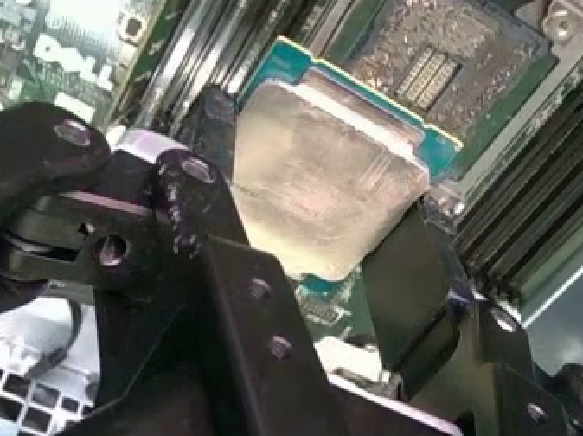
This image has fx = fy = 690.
Question: Which one's further back, pixel 0,274 or pixel 506,236? Reply in plain English.
Answer: Pixel 506,236 is the farther one.

Question: For this image, determine the depth of pixel 177,187. No need to be exact. Reply in plain English.
Answer: I'd say 105 mm.

Question: how far away is pixel 324,419 from the camera in this shot
No need to be exact. Reply in plain English.
Answer: Roughly 71 mm.

